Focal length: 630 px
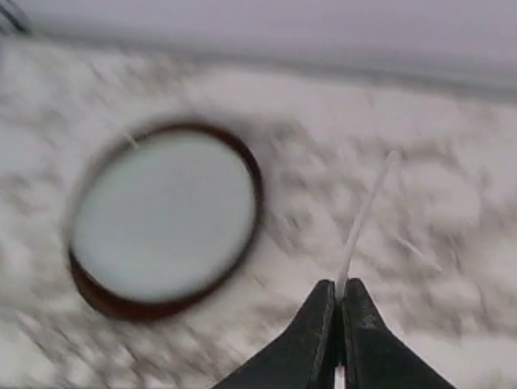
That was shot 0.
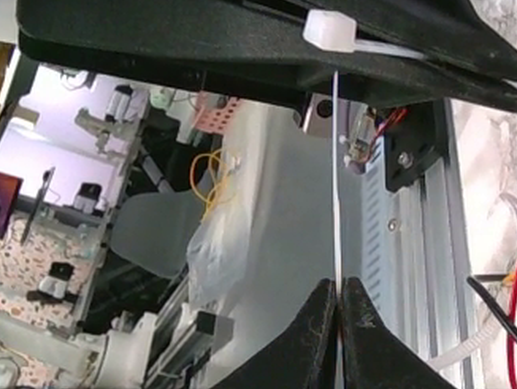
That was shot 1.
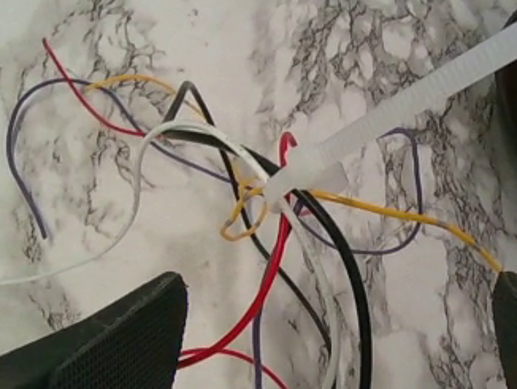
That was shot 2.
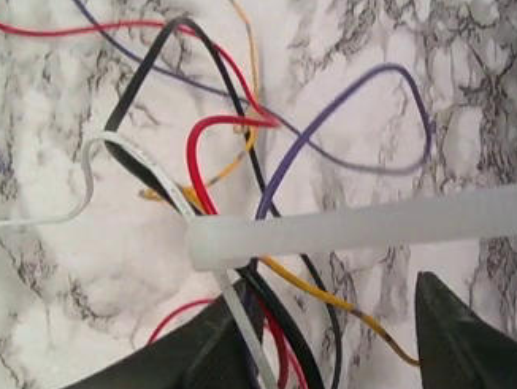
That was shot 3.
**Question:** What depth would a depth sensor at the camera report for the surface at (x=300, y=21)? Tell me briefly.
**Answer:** Somewhere near 290 millimetres.

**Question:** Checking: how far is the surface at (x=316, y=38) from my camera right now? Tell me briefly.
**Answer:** Looks like 291 millimetres.

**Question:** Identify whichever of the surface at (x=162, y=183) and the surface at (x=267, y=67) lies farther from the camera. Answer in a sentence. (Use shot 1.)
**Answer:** I'd go with the surface at (x=162, y=183).

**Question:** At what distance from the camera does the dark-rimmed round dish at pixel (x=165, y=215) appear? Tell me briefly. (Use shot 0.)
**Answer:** Somewhere near 600 millimetres.

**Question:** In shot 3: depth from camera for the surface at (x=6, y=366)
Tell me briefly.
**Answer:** Around 223 millimetres.

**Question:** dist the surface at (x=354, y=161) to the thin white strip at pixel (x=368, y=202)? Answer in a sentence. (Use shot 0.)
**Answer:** The distance is about 45 millimetres.

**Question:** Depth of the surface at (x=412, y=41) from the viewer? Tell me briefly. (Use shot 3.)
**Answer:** About 309 millimetres.

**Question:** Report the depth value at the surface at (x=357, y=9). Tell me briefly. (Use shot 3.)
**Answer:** Roughly 302 millimetres from the viewpoint.

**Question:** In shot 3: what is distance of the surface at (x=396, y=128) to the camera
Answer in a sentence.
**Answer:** The surface at (x=396, y=128) sits about 295 millimetres away.

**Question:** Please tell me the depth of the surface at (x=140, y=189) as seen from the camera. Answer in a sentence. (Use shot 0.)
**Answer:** The surface at (x=140, y=189) sits about 619 millimetres away.

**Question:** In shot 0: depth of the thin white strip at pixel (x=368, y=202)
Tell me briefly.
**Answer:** Around 550 millimetres.

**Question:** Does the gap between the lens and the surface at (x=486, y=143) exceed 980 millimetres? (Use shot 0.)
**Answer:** Nope

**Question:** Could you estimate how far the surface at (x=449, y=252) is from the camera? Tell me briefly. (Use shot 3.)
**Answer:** 290 millimetres or so.

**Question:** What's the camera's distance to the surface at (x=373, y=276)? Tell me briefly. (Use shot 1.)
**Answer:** 477 millimetres or so.

